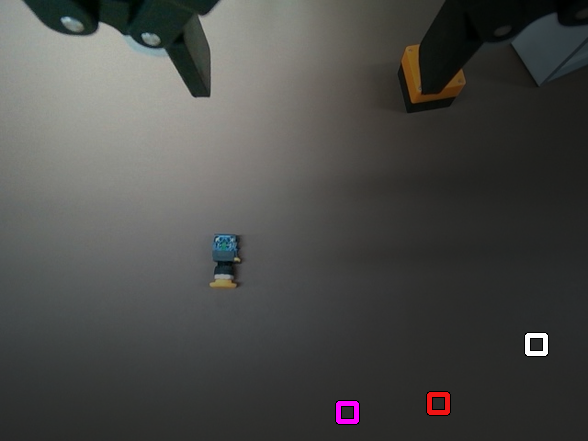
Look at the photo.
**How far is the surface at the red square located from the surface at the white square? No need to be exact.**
around 6 in

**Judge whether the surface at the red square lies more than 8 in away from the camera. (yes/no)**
yes

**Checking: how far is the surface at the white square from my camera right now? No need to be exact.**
around 19 in

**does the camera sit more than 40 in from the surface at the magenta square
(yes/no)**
no

